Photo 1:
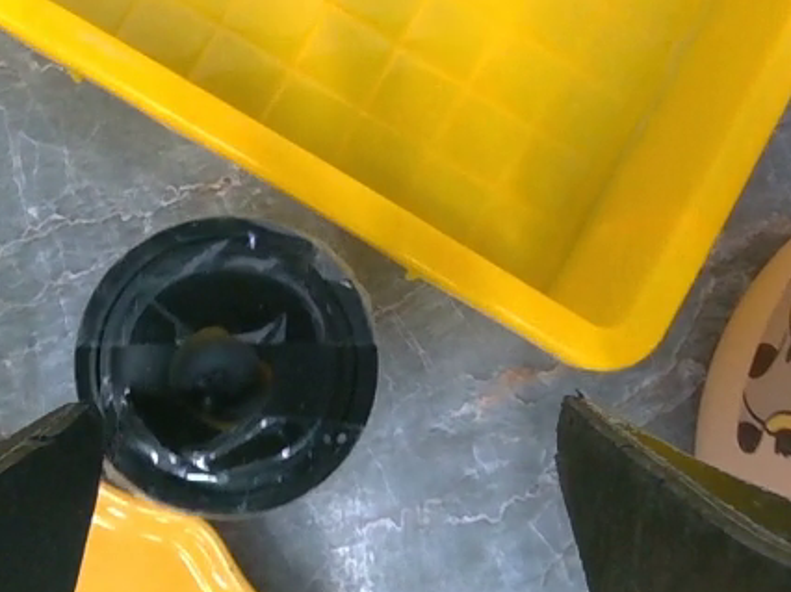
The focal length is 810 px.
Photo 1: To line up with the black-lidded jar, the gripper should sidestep left.
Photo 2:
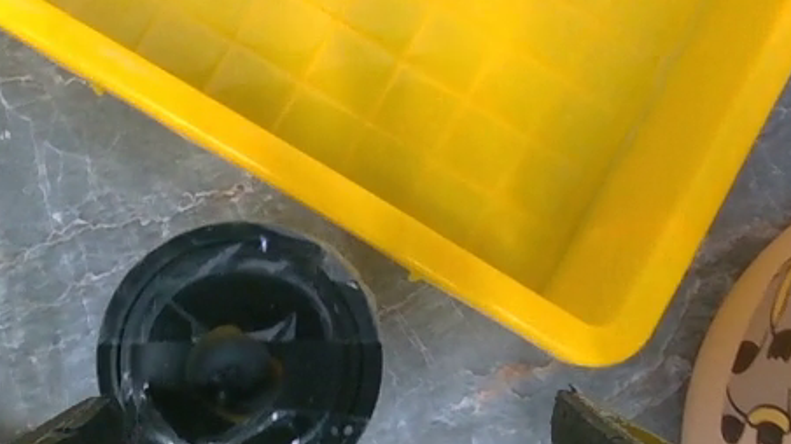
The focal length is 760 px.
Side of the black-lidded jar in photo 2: left.
